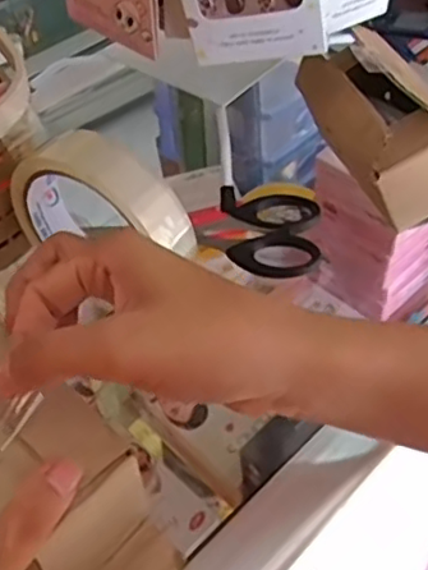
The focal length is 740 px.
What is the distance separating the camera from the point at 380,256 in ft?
1.811

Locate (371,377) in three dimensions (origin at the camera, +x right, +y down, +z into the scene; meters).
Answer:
(0.054, 0.031, 0.260)

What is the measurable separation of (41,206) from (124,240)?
112mm

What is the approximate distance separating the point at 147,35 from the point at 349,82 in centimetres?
10.9

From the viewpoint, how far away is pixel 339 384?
0.853 ft

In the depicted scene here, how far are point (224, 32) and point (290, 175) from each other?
37.8 centimetres

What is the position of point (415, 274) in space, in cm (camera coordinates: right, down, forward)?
(16.3, -1.0, 60.2)

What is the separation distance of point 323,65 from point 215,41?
0.065 meters

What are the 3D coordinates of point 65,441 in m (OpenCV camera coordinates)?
(-0.055, 0.057, 0.280)

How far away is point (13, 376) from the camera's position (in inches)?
10.27

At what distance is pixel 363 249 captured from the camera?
562mm

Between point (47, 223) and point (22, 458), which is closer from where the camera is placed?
point (22, 458)

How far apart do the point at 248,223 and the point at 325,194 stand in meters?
0.158

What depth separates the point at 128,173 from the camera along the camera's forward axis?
0.321m

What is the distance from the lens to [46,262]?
31.4cm

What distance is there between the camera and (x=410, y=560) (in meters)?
1.267

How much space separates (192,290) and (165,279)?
0.010 m

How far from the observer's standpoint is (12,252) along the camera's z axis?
39.3cm

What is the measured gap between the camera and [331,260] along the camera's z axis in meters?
0.595
